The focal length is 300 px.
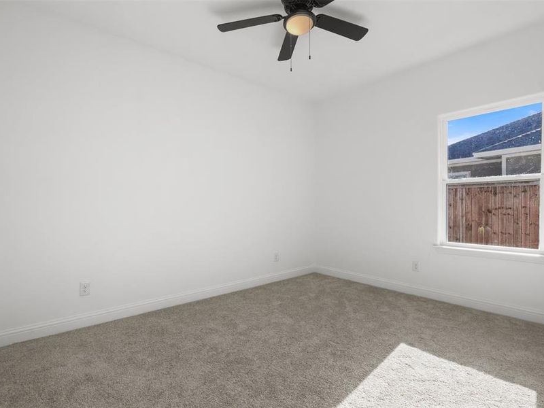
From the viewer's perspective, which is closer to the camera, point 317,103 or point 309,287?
point 309,287

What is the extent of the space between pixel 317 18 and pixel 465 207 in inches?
93.6

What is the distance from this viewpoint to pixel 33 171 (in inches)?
90.9

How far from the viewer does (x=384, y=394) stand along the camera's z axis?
1666mm

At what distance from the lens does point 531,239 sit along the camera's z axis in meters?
2.74

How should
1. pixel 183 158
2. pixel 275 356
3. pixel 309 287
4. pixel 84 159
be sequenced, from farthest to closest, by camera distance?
pixel 309 287, pixel 183 158, pixel 84 159, pixel 275 356

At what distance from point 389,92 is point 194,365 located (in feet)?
11.5

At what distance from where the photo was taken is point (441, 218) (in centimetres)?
329

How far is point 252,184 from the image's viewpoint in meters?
3.80

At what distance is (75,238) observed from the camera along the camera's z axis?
2.49 m

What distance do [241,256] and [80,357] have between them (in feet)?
6.32

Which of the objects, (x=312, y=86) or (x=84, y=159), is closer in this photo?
(x=84, y=159)

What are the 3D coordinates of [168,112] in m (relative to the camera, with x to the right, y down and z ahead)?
(-1.05, -0.93, 3.06)

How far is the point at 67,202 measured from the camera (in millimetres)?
2461

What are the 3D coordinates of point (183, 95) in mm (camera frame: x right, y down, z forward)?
(-941, -1147, 3177)

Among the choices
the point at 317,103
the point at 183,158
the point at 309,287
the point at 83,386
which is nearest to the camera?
the point at 83,386

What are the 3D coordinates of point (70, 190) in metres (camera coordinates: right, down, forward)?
(-1.67, -0.11, 2.47)

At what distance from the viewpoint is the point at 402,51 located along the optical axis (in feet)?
10.0

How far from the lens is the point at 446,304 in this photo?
3.10 meters

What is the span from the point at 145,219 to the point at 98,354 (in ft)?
4.00

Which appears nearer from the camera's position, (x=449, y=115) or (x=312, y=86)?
(x=449, y=115)

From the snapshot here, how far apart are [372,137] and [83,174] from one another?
3229 mm

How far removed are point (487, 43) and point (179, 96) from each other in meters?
3.04
